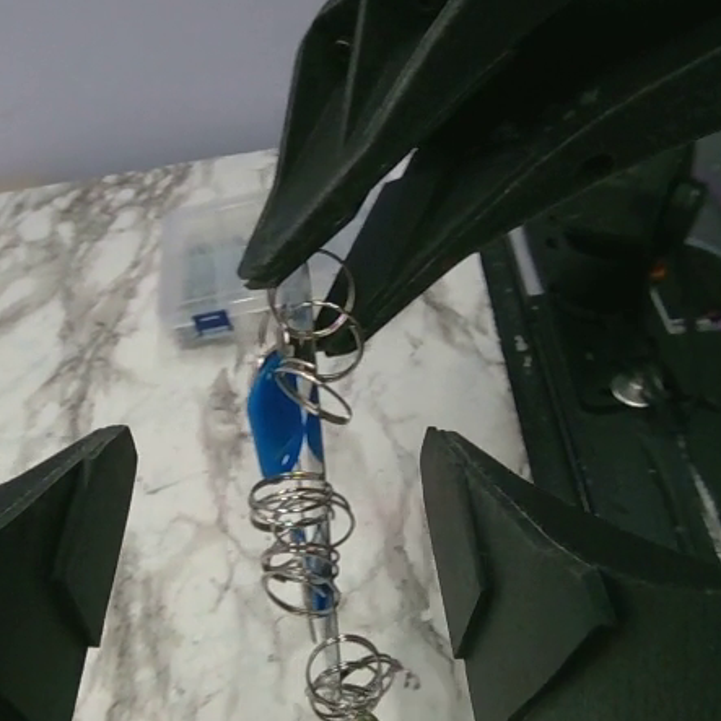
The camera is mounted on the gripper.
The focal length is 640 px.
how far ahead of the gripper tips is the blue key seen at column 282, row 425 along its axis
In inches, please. The blue key seen at column 282, row 425: 0.6 inches.
